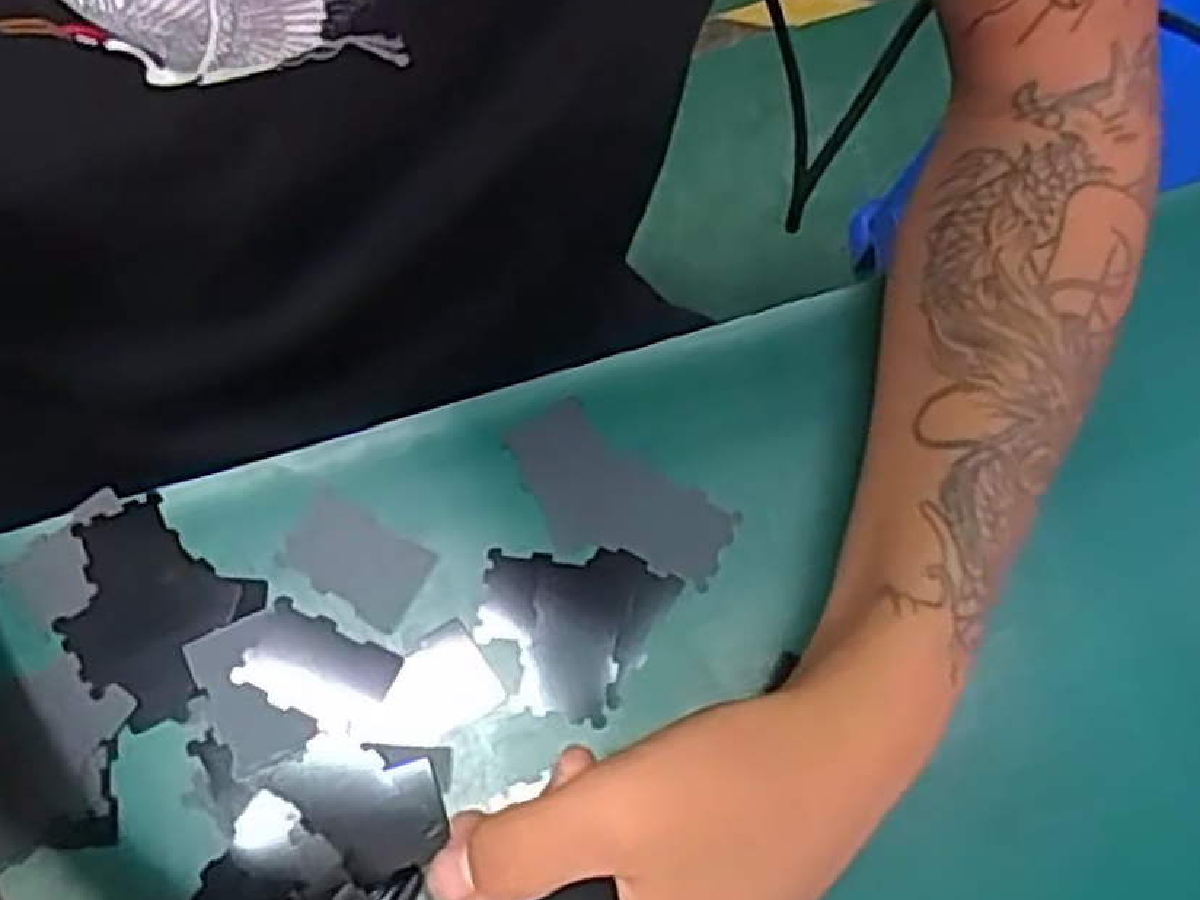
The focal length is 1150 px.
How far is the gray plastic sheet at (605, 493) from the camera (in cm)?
42.1
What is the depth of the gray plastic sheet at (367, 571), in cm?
42.0
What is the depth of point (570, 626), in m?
0.408
